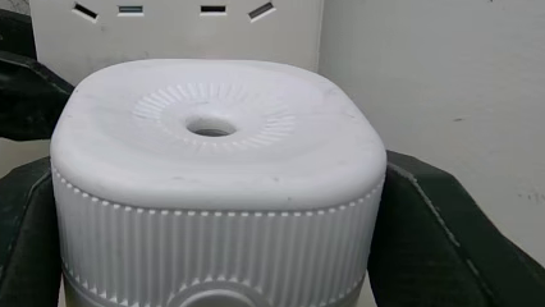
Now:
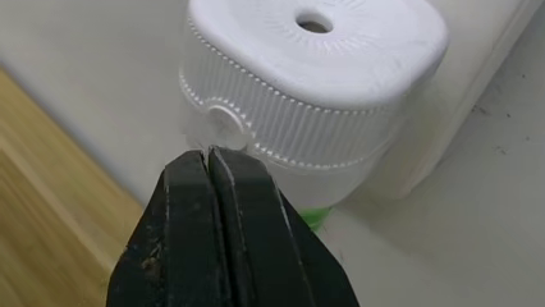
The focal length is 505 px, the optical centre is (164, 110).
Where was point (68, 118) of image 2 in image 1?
out of view
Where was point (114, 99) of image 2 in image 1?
out of view
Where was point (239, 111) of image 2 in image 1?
moved
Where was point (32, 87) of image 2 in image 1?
out of view
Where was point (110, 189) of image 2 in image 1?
out of view
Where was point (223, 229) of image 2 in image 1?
on the gripper
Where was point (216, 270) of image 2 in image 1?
on the gripper
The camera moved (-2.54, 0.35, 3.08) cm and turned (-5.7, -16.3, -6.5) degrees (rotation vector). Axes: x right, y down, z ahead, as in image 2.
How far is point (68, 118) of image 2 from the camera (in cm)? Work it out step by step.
Match in image 1: out of view, so can't triangulate
Depth ~ 45.1 cm
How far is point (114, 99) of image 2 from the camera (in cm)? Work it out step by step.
Match in image 1: out of view, so can't triangulate
Depth ~ 37.3 cm
